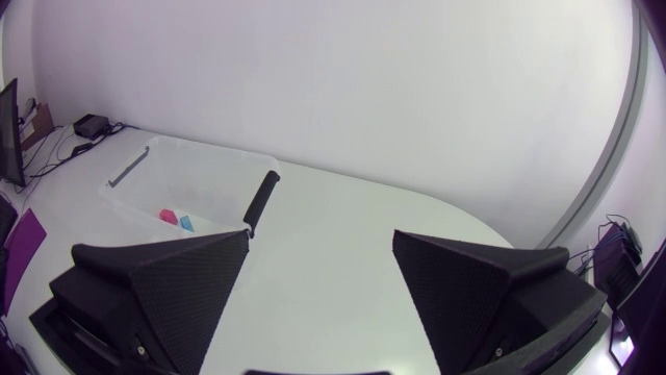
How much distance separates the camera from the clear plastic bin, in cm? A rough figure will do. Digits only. 42
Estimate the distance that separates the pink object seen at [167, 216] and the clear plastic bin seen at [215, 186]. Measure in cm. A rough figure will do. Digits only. 13
